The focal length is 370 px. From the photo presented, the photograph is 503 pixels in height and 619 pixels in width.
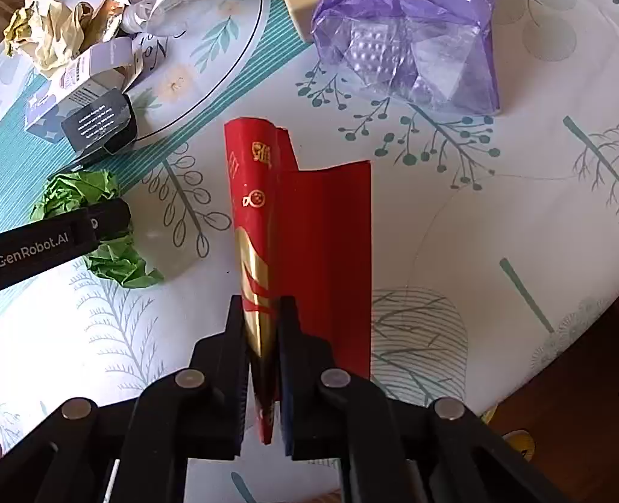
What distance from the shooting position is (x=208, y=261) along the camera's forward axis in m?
0.196

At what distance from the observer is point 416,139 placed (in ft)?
0.578

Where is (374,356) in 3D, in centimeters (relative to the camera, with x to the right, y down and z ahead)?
(3.1, 4.9, 16.6)

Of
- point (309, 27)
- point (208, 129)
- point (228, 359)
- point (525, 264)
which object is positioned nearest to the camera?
point (228, 359)

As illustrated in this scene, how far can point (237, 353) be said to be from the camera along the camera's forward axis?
0.288 ft

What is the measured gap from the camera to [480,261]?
0.524ft

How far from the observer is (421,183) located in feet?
0.566

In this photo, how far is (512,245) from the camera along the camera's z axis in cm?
15.6

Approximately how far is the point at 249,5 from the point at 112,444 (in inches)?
10.57

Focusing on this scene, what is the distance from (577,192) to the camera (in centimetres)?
14.9

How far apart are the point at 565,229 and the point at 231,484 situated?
0.700 feet

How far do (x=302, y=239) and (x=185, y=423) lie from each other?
64 mm

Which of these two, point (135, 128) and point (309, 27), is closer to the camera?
point (309, 27)

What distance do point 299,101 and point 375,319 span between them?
0.125 meters

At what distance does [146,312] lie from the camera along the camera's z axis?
0.661ft

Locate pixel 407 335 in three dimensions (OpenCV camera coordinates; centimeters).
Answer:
(4.6, 3.9, 16.4)

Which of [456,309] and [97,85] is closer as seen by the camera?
[456,309]

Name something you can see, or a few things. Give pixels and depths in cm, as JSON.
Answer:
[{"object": "green paper", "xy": [75, 195], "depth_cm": 17.8}, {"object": "purple plastic bag", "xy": [407, 20], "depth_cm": 14.8}]
